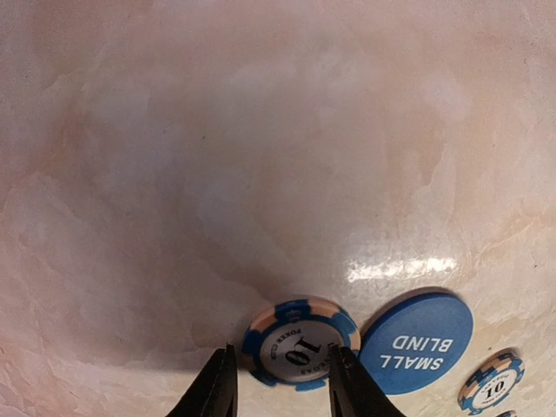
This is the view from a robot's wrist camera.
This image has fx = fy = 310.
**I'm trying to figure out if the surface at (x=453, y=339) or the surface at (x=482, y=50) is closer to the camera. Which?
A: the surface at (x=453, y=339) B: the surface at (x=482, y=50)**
B: the surface at (x=482, y=50)

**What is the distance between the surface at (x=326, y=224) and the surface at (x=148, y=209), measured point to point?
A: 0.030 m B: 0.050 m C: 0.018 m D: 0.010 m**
B: 0.050 m

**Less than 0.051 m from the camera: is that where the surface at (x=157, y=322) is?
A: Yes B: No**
B: No

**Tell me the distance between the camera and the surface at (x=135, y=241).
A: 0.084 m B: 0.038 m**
A: 0.084 m

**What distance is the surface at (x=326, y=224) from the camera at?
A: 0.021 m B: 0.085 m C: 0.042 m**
B: 0.085 m

